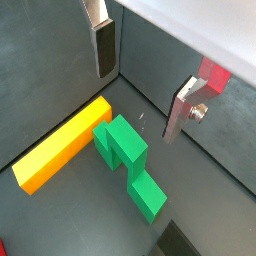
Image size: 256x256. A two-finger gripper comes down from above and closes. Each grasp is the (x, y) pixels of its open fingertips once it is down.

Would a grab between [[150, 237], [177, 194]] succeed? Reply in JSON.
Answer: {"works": false, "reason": "off_balance"}

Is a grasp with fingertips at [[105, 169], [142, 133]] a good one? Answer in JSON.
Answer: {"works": true}

